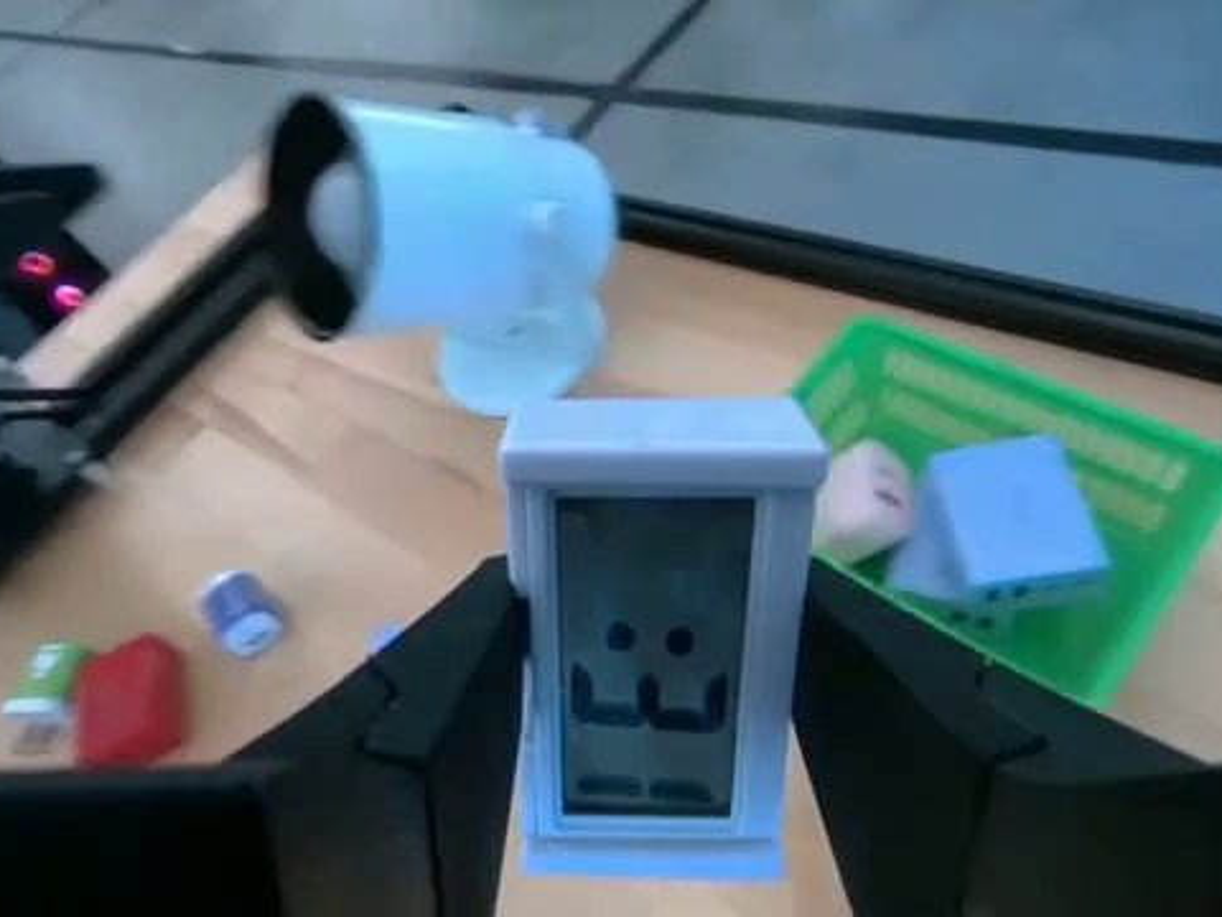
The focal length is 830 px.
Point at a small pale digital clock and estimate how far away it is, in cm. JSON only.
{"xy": [665, 485], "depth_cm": 8.8}
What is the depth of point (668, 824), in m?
0.10
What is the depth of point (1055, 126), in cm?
163.8
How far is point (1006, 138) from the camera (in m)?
1.66
